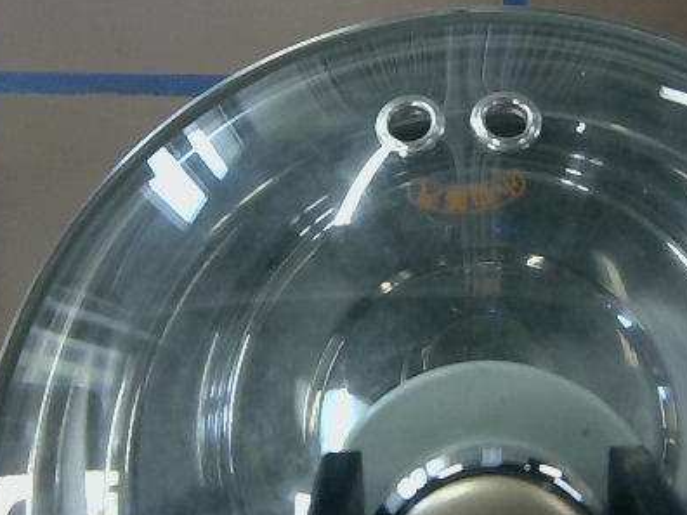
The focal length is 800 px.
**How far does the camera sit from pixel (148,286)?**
I'd say 21.9 cm.

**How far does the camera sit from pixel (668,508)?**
I'd say 12.8 cm.

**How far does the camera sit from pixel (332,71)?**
I'd say 20.9 cm.

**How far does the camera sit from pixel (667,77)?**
I'd say 19.4 cm.

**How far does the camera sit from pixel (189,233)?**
I'd say 22.1 cm.

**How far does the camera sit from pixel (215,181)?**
I'd say 21.8 cm.

